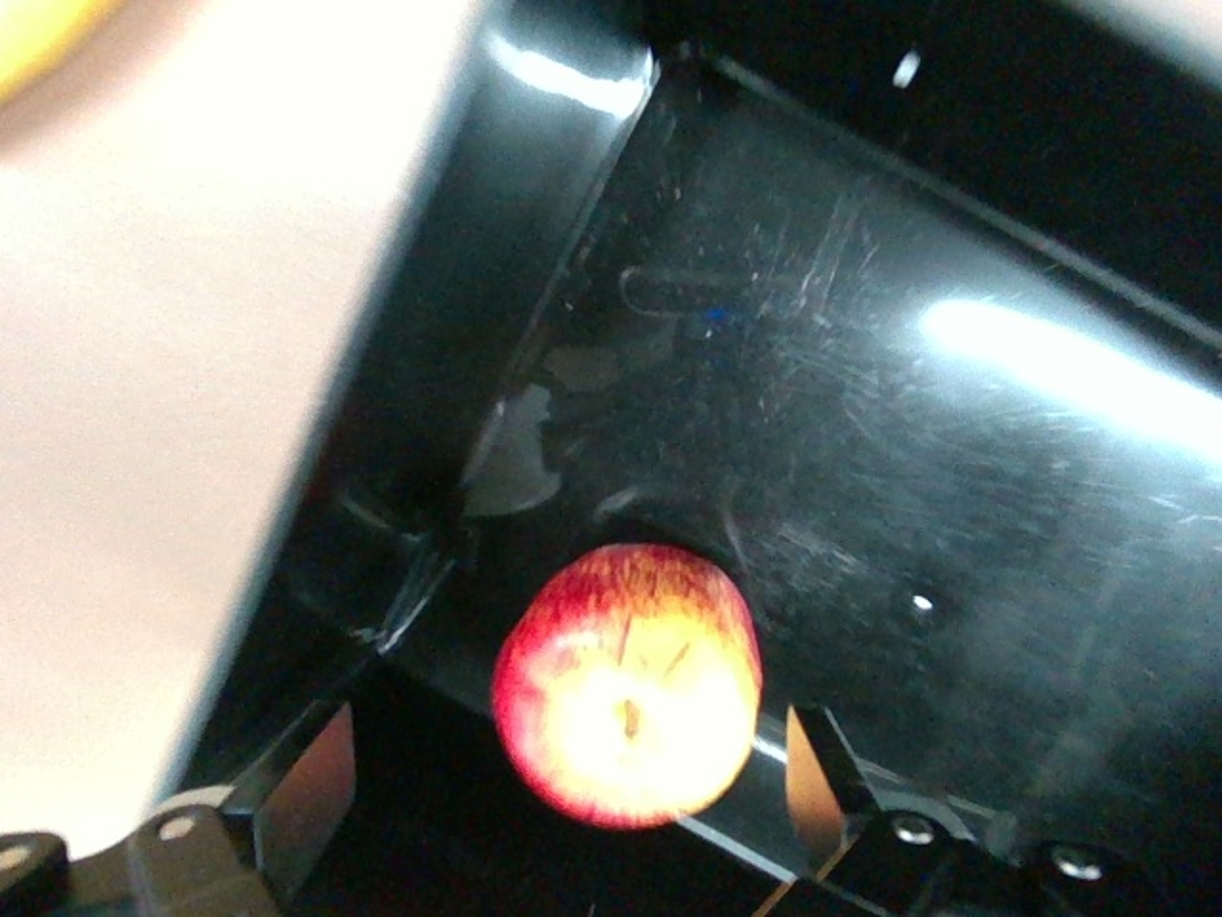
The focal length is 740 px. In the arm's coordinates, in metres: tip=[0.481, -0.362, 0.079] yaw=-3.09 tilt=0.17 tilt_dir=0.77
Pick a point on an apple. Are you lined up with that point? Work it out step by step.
Apple: pixel (625, 679)
Where the gripper would land: (586, 700)
Gap right in the picture: about 0.009 m
Gap up in the picture: about 0.007 m
Picture right, in the arm's axes = (cos(yaw), sin(yaw)) = (cos(-3.09), sin(-3.09)) = (-0.999, -0.052)
Picture up, in the arm's axes = (-sin(yaw), cos(yaw)) = (0.052, -0.999)
Move = gap right * picture right + gap up * picture up = 0.009 * (-0.999, -0.052) + 0.007 * (0.052, -0.999) = (-0.009, -0.007) m
Goal = tip + move = (0.481, -0.362) + (-0.009, -0.007) = (0.472, -0.369) m
Length of the move = sqrt((-0.009)^2 + (-0.007)^2) = 0.011 m
Lined up (within 0.02 m)? 0.011 < 0.02, so yes
